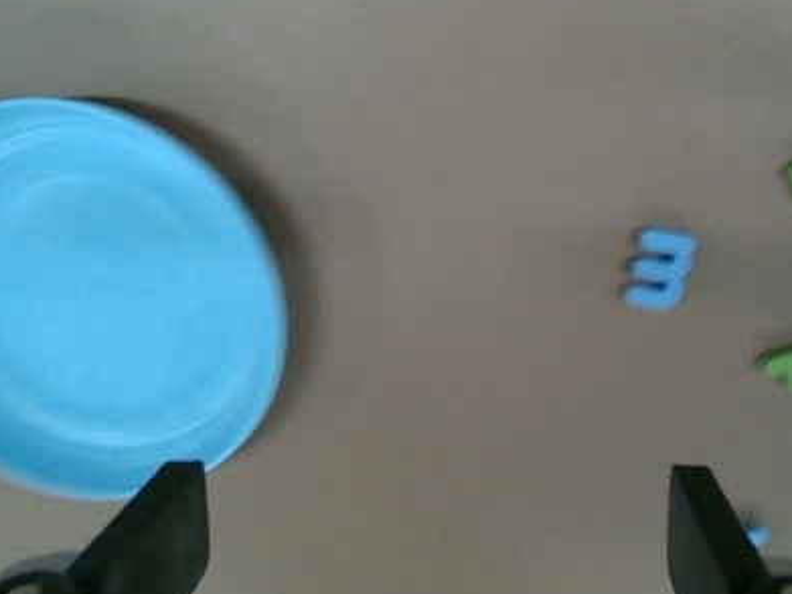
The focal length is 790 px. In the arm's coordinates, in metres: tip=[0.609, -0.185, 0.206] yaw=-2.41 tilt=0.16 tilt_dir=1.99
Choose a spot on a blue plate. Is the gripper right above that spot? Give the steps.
Blue plate: at (71, 303)
Spot straight below the gripper: (486, 237)
Gap right in the image ≈ -0.204 m
Gap up in the image ≈ -0.032 m
Image right, in the arm's axes = (cos(yaw), sin(yaw)) = (cos(-2.41), sin(-2.41)) = (-0.744, -0.668)
Image up, in the arm's axes = (-sin(yaw), cos(yaw)) = (0.668, -0.744)
Move = gap right × image right + gap up × image up = -0.204 × (-0.744, -0.668) + (-0.032) × (0.668, -0.744) = (0.130, 0.160) m
New position = tip + move = (0.609, -0.185) + (0.130, 0.160) = (0.739, -0.025) m
Distance to move = √(0.130² + 0.160²) = 0.206 m
Lined up (within 0.02 m)? 0.206 ≥ 0.02, so no
